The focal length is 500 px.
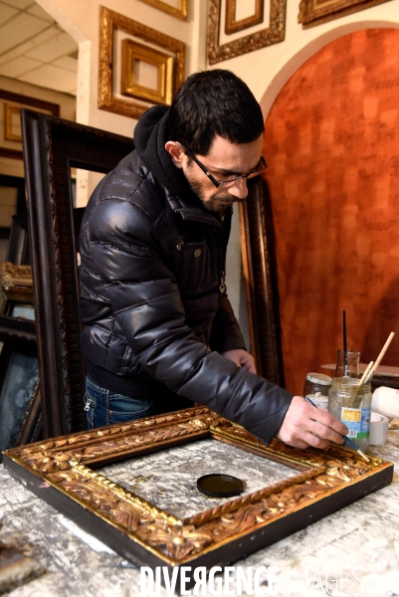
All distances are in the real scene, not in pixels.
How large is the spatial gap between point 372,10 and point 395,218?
3.18ft

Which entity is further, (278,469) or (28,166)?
(28,166)

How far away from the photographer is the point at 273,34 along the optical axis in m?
2.72

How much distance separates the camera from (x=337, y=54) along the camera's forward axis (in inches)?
101

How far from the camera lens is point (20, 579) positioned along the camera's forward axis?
680 millimetres

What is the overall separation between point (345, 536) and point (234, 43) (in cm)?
281

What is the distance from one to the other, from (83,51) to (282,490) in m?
2.47

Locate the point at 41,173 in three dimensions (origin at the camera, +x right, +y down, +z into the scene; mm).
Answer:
(-661, -521, 2100)

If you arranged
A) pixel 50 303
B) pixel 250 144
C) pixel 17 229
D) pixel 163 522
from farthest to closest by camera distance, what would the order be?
pixel 17 229 → pixel 50 303 → pixel 250 144 → pixel 163 522

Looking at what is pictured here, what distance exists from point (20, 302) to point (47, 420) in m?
1.04

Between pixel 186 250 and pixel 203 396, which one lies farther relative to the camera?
pixel 186 250

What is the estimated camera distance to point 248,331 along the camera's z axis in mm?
2965

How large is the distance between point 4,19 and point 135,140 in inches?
124

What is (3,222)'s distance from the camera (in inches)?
186

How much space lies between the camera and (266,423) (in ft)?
3.53

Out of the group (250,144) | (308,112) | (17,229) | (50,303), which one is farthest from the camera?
(17,229)

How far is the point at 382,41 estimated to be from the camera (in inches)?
94.0

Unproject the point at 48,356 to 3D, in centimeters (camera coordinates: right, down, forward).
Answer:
(-62, 24, 205)

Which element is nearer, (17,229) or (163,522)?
(163,522)

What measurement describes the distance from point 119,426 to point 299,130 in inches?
83.3

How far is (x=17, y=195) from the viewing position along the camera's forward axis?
480 cm

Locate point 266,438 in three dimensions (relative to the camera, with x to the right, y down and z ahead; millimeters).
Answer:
(145, 305, 1097)

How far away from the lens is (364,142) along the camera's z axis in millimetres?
2479
